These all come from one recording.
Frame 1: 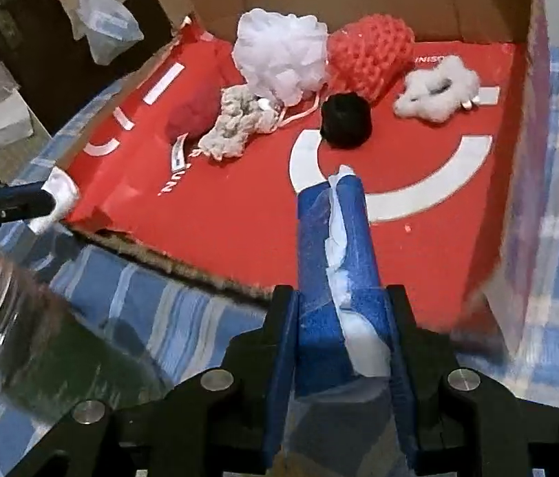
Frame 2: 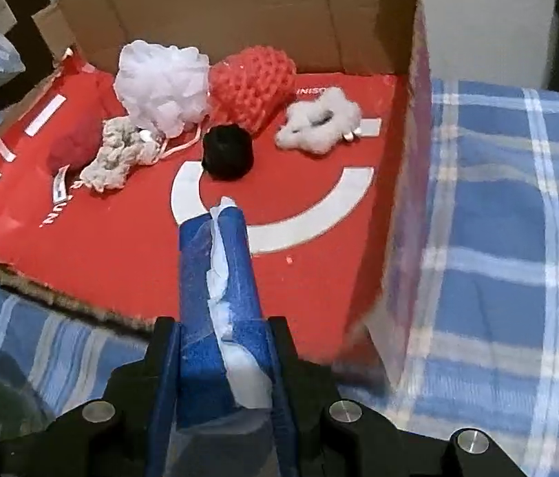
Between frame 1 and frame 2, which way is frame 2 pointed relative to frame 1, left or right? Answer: Right
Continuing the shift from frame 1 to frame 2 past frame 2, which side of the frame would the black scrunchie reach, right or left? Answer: Left
